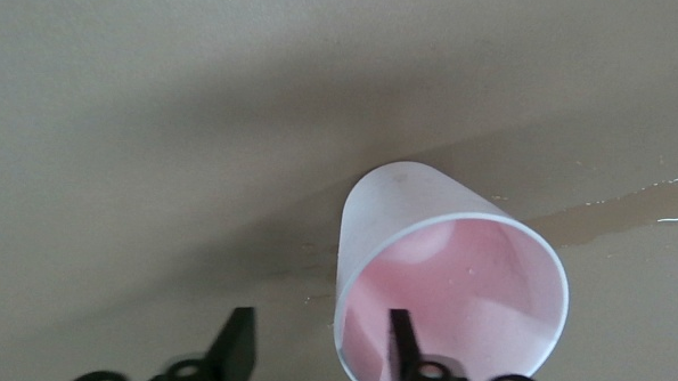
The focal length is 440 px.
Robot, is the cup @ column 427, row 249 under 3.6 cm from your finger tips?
no
